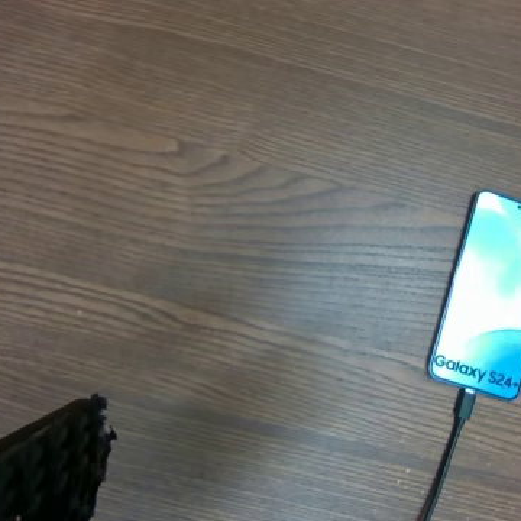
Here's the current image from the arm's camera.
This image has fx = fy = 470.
Is the phone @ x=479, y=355 within a radius of 10 cm around the gripper fingertips? Yes or no?
No
